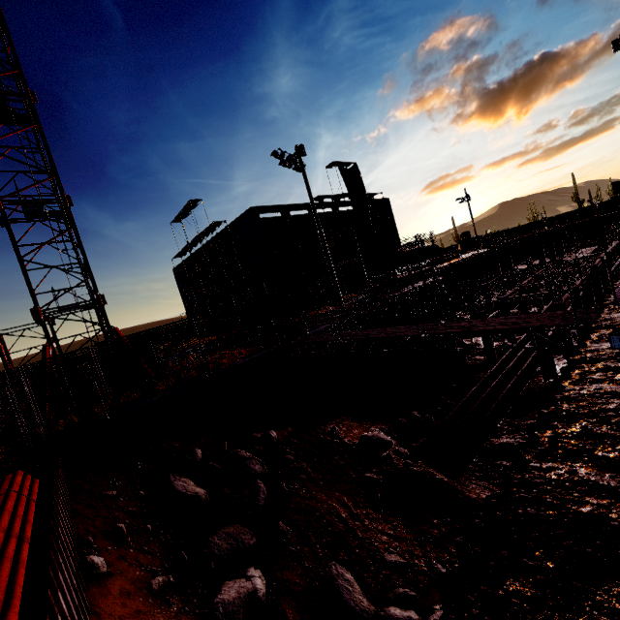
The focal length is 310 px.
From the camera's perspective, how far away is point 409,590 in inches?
298

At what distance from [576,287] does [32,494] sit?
31551 mm

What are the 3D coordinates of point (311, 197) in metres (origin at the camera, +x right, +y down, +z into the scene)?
(0.09, -7.33, 20.12)

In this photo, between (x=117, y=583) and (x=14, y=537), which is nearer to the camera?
(x=14, y=537)

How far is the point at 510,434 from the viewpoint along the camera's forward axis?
15.7 meters

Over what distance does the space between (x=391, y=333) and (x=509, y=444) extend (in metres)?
8.64

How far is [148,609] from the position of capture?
640 cm

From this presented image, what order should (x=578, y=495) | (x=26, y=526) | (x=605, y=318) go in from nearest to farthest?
1. (x=578, y=495)
2. (x=26, y=526)
3. (x=605, y=318)

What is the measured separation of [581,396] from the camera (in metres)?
4.43

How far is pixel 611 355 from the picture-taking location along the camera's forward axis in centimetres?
535

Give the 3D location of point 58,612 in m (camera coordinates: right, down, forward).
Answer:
(-3.24, 3.90, 3.99)

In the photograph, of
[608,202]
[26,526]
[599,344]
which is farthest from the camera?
[608,202]

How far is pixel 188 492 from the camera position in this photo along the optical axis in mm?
9055

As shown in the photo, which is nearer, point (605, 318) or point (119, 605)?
point (119, 605)

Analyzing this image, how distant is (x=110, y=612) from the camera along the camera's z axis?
5938mm

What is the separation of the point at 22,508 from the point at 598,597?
7.10m

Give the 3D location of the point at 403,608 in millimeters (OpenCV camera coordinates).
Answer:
(2177, 6959, 7219)

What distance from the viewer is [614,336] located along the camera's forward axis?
8.27 feet

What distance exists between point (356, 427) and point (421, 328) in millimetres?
8172

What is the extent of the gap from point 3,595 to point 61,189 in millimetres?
17078

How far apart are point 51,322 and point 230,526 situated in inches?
654

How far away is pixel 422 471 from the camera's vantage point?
1194cm

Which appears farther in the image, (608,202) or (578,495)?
(608,202)
